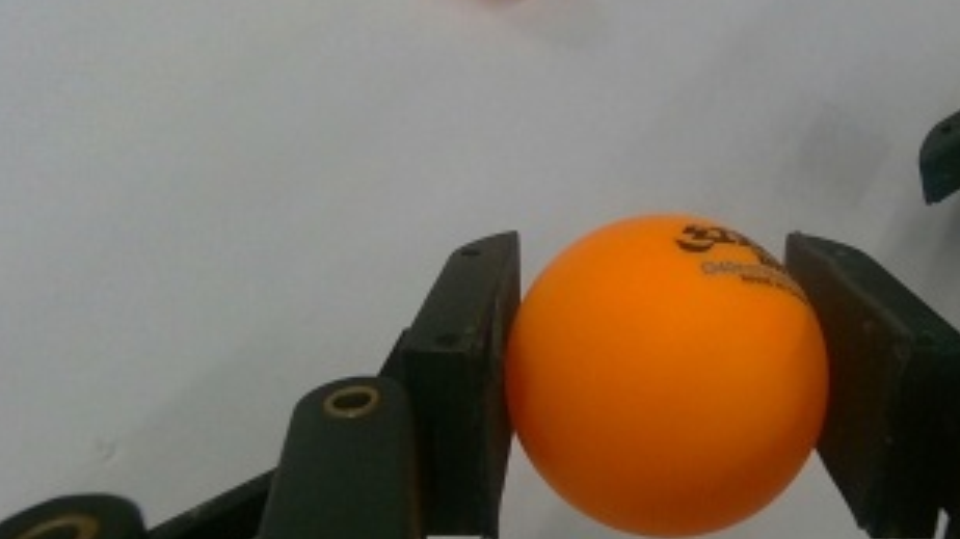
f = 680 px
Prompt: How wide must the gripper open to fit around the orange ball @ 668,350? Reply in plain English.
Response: Just about 40 mm.

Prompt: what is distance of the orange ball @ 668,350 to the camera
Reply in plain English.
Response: Looks like 77 mm.

